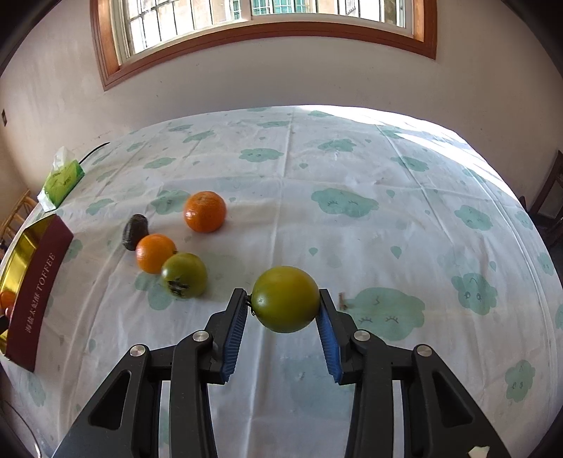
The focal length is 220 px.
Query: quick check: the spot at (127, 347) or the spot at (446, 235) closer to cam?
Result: spot at (127, 347)
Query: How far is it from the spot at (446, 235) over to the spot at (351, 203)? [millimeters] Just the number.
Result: 112
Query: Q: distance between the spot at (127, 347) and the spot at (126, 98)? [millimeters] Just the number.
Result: 1136
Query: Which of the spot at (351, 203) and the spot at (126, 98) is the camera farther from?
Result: spot at (126, 98)
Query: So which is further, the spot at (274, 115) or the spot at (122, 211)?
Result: spot at (274, 115)
